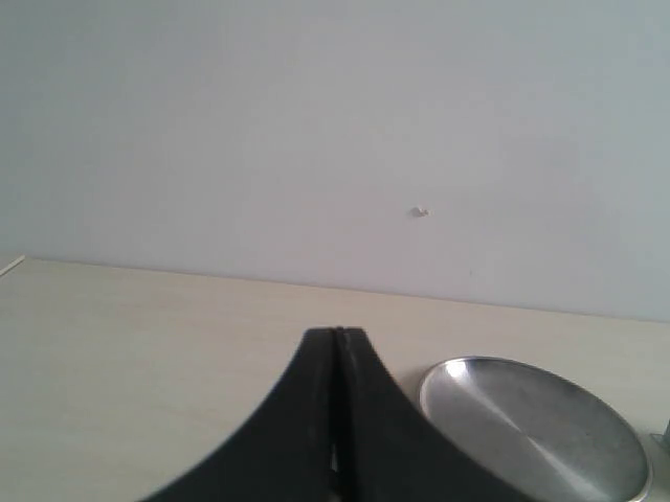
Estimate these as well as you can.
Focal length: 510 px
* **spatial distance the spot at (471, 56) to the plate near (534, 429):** 40.3 centimetres
